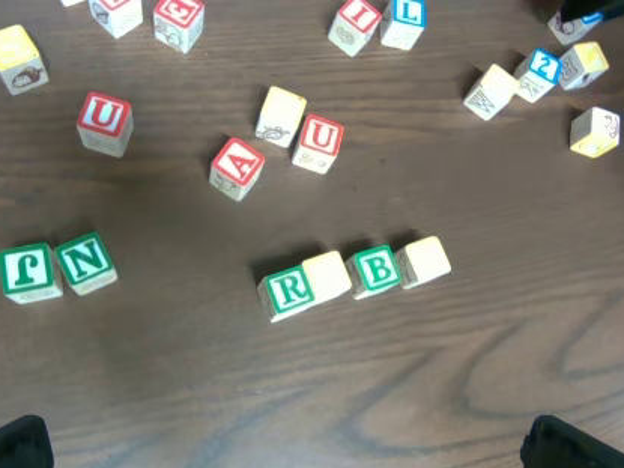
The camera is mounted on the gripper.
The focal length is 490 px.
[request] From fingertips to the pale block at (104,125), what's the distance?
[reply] about 30.7 cm
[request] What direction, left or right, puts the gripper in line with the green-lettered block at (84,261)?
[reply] left
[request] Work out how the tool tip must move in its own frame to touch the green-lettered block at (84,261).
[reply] 12.8 cm left, 6.1 cm down and 21.6 cm forward
